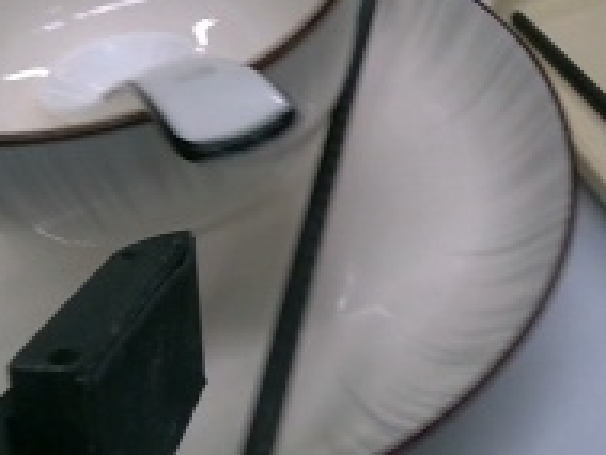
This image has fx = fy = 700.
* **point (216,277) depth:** 180 millimeters
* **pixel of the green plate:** no green plate in this image
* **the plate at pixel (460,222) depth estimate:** 180 millimeters
